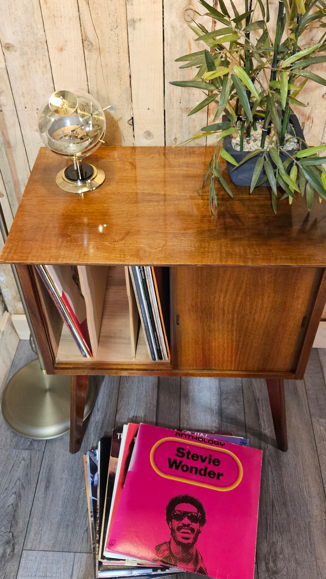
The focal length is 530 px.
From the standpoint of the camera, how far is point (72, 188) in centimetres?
124

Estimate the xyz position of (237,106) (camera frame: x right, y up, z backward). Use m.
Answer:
(0.16, 0.39, -1.12)

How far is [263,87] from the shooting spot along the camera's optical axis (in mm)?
1236

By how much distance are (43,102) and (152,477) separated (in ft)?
3.48

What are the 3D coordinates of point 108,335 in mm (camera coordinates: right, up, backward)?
(-145, -121, -1422)

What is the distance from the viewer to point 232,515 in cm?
147

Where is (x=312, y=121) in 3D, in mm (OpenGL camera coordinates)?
(379, 426, -1344)

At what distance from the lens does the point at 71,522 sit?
151cm

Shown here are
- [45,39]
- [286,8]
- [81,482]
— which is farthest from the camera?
[81,482]

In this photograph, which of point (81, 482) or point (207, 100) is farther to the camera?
point (81, 482)

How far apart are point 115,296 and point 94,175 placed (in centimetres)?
38

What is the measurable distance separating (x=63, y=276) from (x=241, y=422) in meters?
0.80

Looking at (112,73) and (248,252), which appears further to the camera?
(112,73)

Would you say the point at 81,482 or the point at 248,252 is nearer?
the point at 248,252

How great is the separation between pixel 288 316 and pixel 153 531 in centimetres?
69

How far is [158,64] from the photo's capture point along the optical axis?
49.8 inches

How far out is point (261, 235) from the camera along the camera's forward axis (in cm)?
112

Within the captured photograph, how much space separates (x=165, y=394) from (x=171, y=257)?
0.81 m

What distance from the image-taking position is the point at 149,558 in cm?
138

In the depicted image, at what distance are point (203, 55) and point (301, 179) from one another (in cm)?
31

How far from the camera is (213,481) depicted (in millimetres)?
1524

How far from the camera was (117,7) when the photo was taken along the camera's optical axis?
3.90ft

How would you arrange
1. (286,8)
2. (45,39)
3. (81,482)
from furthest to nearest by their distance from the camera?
(81,482) > (45,39) > (286,8)
